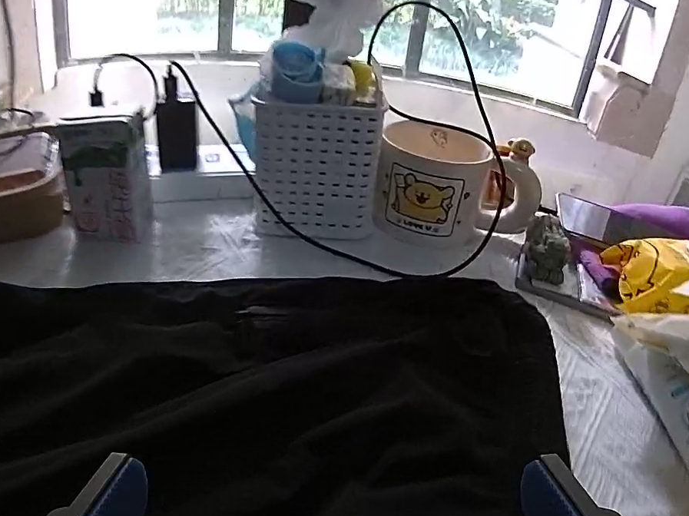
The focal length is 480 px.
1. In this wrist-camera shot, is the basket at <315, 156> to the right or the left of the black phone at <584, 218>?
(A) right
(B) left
(B) left
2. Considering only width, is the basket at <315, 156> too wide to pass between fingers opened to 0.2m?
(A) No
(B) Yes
(A) No
